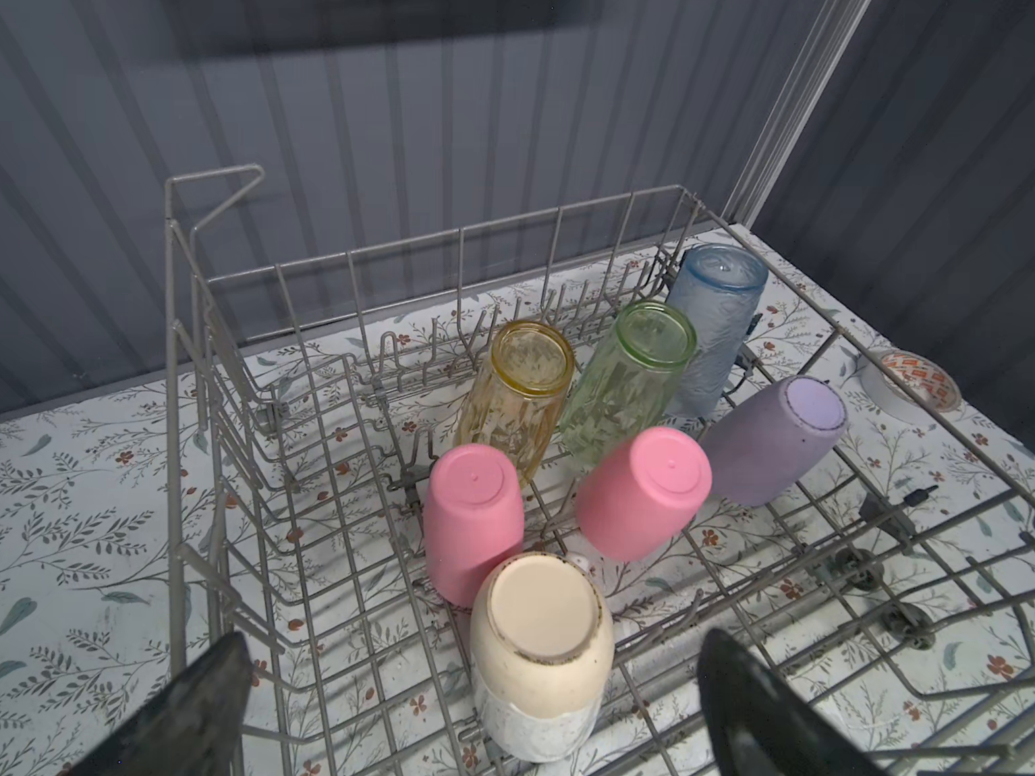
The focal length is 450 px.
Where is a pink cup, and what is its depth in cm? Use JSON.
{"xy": [641, 496], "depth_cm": 31.0}
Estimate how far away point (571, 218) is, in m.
0.667
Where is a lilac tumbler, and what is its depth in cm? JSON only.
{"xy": [780, 432], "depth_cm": 34.9}
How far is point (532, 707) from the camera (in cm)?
25.0
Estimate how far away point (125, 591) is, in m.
0.388
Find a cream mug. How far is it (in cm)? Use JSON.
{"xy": [542, 620], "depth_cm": 26.3}
